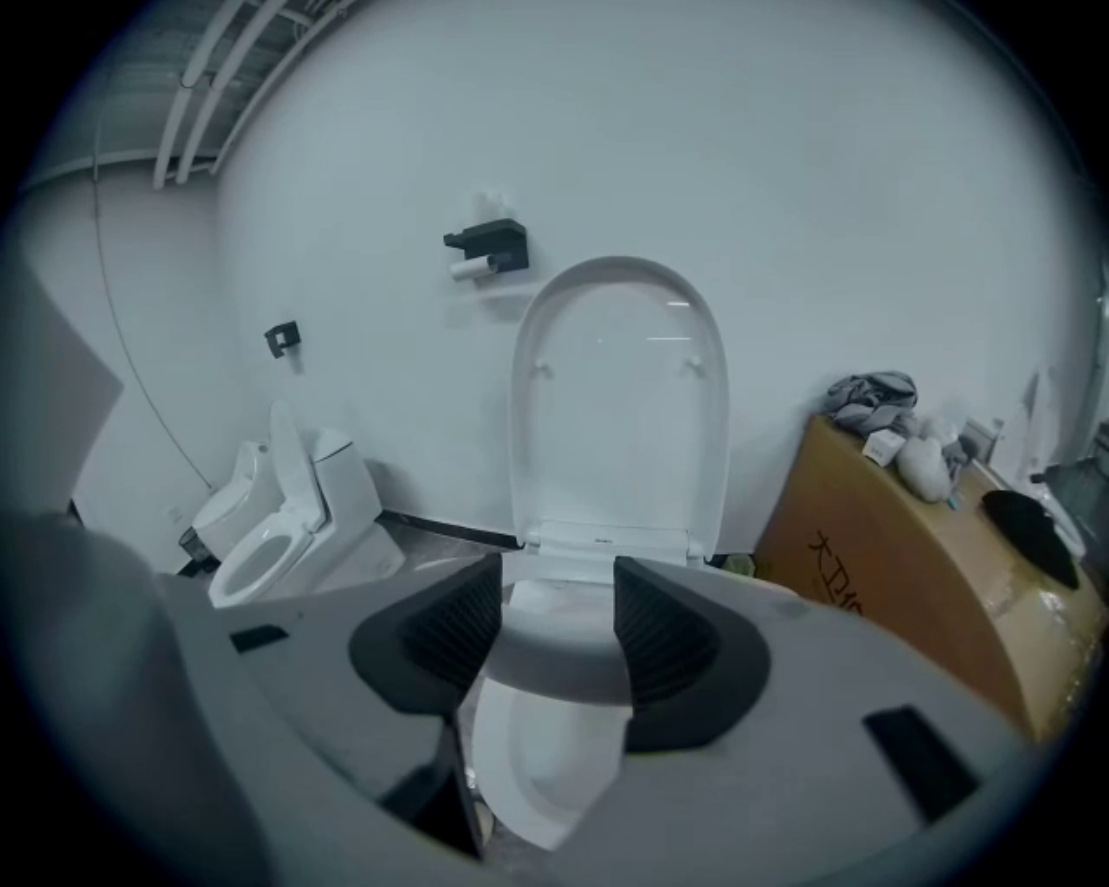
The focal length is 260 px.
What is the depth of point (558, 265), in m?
0.564
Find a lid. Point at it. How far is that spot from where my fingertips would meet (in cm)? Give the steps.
Where the fingertips would meet: pixel (544, 556), depth ≈ 10.7 cm
Lid: pixel (617, 407), depth ≈ 45.6 cm
Forward = object depth - fingertip depth = 45.6 - 10.7 = 34.9 cm
Right of the fingertips ≈ 10.7 cm
Down from the fingertips ≈ -9.6 cm
Total distance = sqrt(forward^2 + right^2 + down^2) = sqrt(34.9^2 + 10.7^2 + (-9.6)^2) = 37.7 cm
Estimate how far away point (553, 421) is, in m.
0.488
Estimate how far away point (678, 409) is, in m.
0.431
